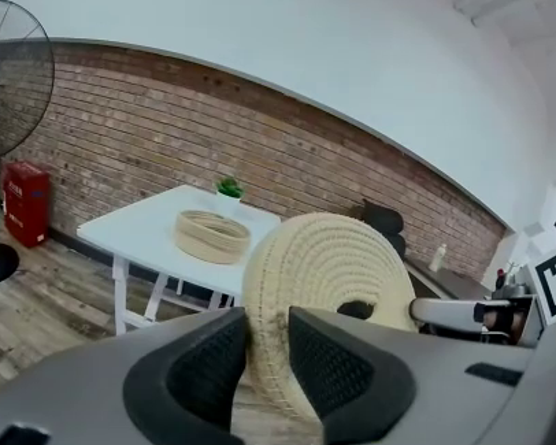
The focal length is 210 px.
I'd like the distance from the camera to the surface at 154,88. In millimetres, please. 946 millimeters
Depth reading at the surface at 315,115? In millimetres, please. 1122 millimeters
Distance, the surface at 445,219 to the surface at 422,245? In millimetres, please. 299 millimeters
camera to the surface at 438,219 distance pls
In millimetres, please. 1460 millimeters
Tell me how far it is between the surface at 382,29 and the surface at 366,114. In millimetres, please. 584 millimeters
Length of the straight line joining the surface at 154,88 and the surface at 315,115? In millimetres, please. 983 millimeters
